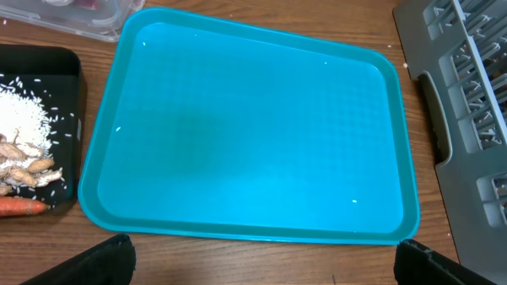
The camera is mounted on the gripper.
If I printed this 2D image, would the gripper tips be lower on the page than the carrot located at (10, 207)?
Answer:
yes
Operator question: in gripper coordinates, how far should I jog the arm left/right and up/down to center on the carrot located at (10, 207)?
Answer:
left by 236 mm; down by 84 mm
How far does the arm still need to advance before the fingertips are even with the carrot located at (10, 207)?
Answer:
132 mm
